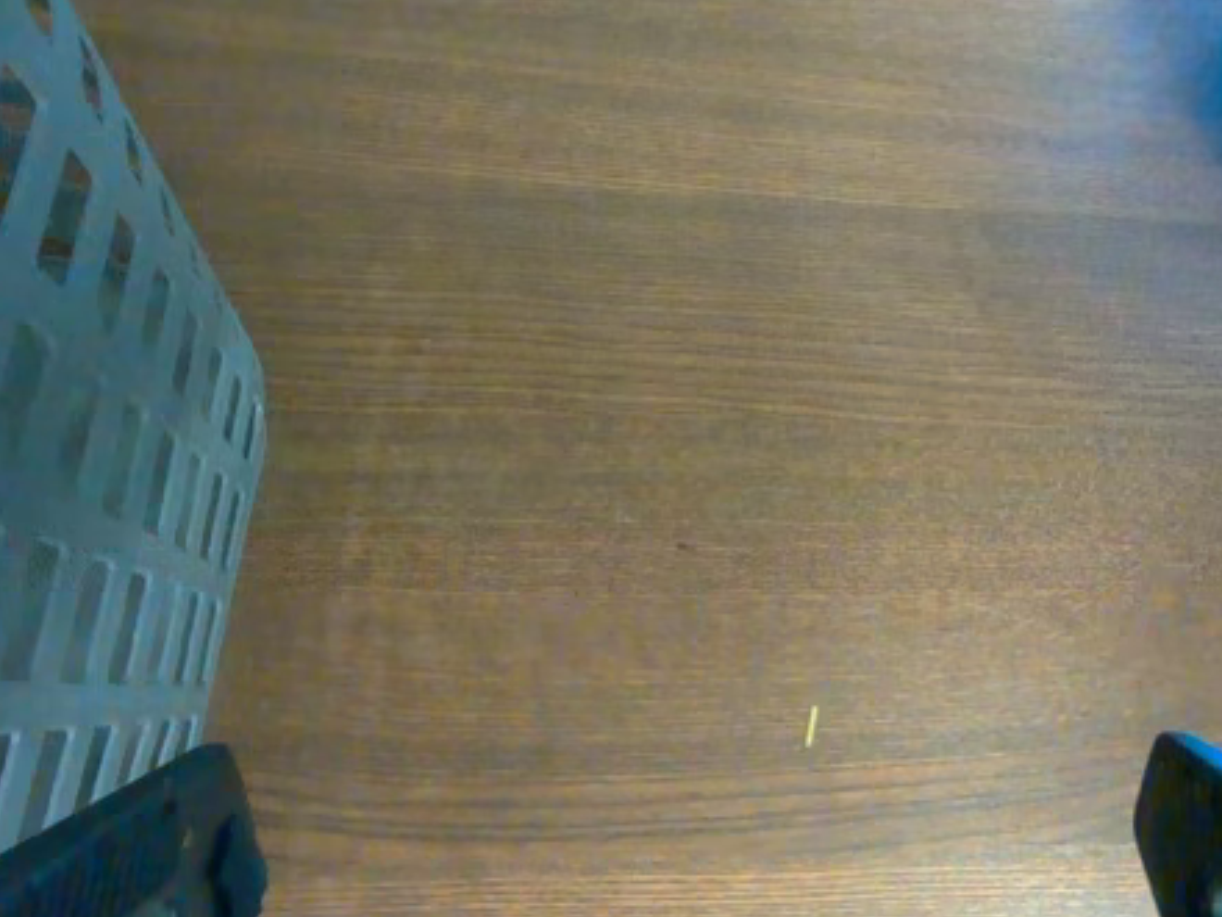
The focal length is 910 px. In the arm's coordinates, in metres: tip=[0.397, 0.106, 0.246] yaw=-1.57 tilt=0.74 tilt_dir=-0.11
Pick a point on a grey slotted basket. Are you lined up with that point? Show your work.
Grey slotted basket: at (40, 382)
Where the gripper would land if lowered vertically: (631, 749)
Offset right in the picture ≈ -0.131 m
Offset up in the picture ≈ 0.075 m
Picture right, in the arm's axes = (cos(yaw), sin(yaw)) = (cos(-1.57), sin(-1.57)) = (0.001, -1.000)
Picture up, in the arm's axes = (-sin(yaw), cos(yaw)) = (1.000, 0.001)
Move = offset right * picture right + offset up * picture up = -0.131 * (0.001, -1.000) + 0.075 * (1.000, 0.001) = (0.075, 0.131) m
Target = tip + move = (0.397, 0.106) + (0.075, 0.131) = (0.472, 0.237) m
Length of the move = sqrt(0.075^2 + 0.131^2) = 0.151 m
Lined up (within 0.02 m)? 0.151 >= 0.02, so no
